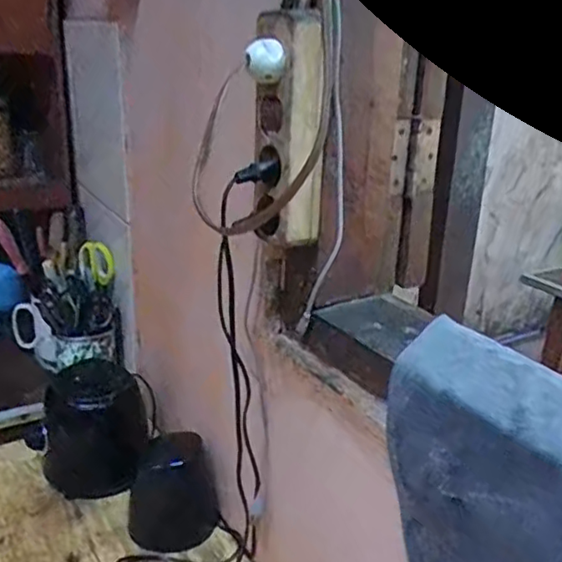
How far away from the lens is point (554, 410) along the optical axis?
0.459 metres

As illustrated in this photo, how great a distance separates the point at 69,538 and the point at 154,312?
366 mm

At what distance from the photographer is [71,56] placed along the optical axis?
1.226 m

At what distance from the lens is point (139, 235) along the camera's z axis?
101.1 cm

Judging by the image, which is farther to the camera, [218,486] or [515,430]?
[218,486]

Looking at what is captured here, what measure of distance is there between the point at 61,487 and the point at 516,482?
706 mm

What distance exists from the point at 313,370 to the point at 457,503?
0.190 m

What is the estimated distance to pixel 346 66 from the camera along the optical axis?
1.832ft

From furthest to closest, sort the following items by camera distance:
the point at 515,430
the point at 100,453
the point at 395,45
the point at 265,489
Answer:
the point at 100,453
the point at 265,489
the point at 395,45
the point at 515,430

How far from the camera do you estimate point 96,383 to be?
36.06 inches

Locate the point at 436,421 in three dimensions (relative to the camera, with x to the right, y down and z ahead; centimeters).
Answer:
(11.6, 10.5, 48.1)

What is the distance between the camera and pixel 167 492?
33.01 inches

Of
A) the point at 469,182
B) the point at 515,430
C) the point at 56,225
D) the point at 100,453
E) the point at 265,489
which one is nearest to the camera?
the point at 515,430

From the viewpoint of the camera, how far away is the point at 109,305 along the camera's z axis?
1097 millimetres

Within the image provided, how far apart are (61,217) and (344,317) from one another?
0.786 m

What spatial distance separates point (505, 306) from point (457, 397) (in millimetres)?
2312

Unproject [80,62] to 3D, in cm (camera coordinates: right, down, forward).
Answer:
(-37.2, -40.6, 119.7)

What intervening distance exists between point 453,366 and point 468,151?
111.3cm

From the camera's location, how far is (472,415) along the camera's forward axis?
0.462m

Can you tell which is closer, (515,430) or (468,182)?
(515,430)

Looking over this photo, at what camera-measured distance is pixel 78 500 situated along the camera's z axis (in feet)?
2.971

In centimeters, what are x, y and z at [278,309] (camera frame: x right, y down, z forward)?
(-0.3, 3.0, 68.4)
